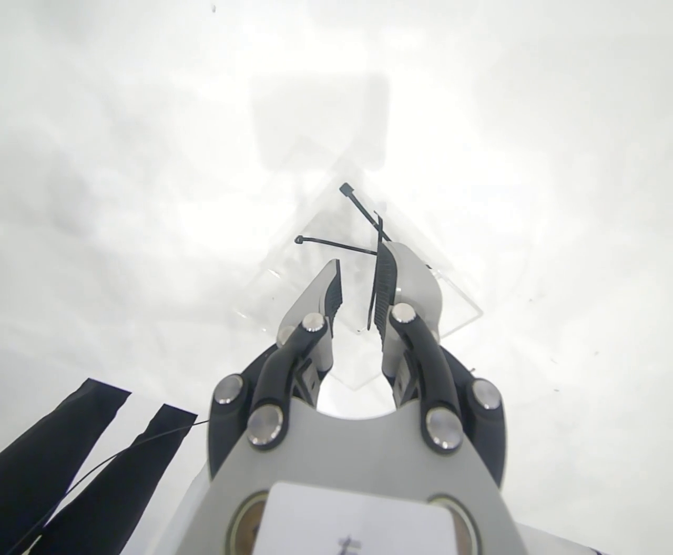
Measured from the camera, is pixel (95, 367) farther than pixel (452, 192)? Write 1 for yes and 0 for no. 1
Give me the range from the camera to pixel (259, 57). Estimated at 0.107 metres.
For this image, determine the depth of pixel (140, 205). The camera is 0.144 metres from pixel (140, 205).
Camera distance of pixel (501, 12)? Roughly 0.095 metres from the viewpoint.
please estimate depth for pixel (108, 32) About 0.106 metres from the camera.
How far is it from pixel (452, 192) over to pixel (95, 367)? About 0.348 metres, straight-line.
How far does pixel (373, 126) sit from pixel (140, 205)? 0.148 metres
From where this photo was taken, how far away is pixel (373, 126)? Looks like 0.116 metres.
